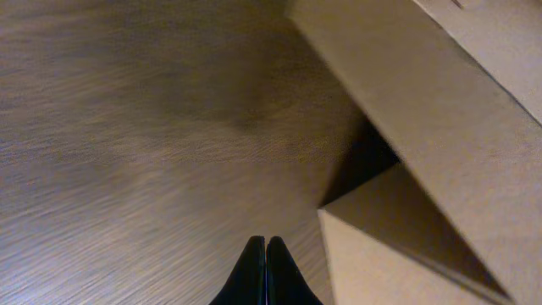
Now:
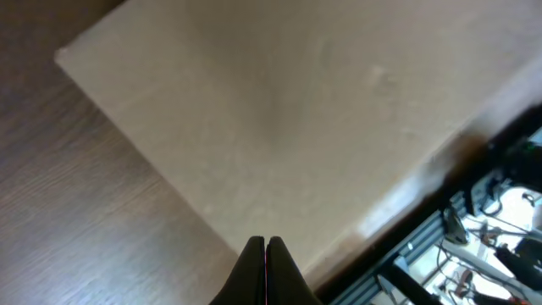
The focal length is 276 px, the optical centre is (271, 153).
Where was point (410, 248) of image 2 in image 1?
out of view
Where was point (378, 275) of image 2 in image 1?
out of view
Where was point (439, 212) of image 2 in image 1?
out of view
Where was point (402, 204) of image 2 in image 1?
out of view
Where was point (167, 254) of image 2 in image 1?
out of view
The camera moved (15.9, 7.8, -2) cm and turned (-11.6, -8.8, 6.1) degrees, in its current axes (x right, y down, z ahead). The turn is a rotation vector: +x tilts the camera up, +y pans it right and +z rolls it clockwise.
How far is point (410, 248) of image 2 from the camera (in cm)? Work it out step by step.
Same point in image 1: out of view, so can't triangulate
Depth ≈ 38.9 cm
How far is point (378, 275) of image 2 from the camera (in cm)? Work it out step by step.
Same point in image 1: out of view, so can't triangulate
Depth ≈ 37.7 cm
